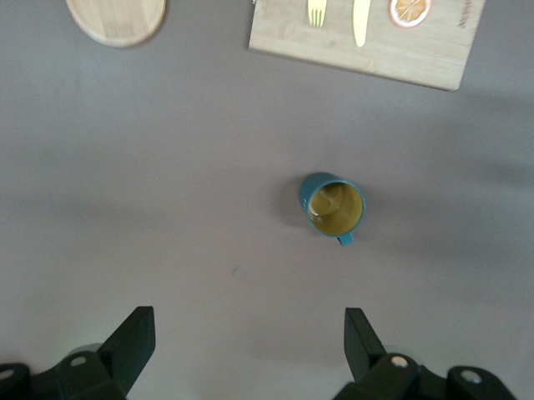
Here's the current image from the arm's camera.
The cup, left or right of the fingertips, and how much?
Answer: Right: 113 mm.
Ignoring left-right and up-down, how far ahead of the fingers along the gripper's pointing direction is the cup?
Answer: Approx. 374 mm.
